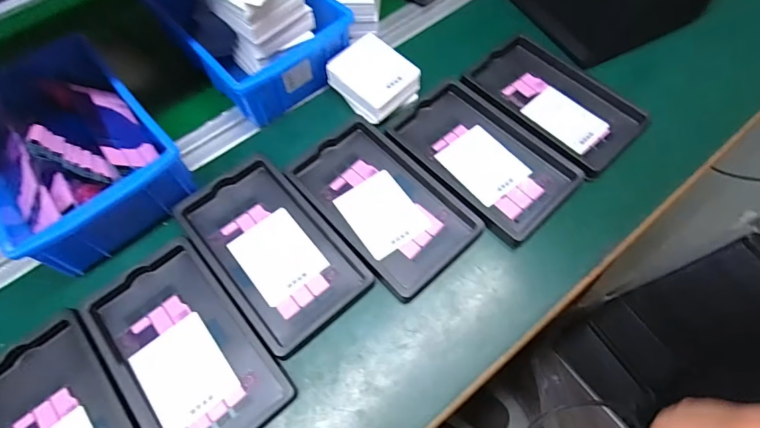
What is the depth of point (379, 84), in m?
0.398
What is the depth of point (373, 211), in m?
0.359
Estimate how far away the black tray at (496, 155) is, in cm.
38.9
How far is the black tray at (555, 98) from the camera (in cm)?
41.4
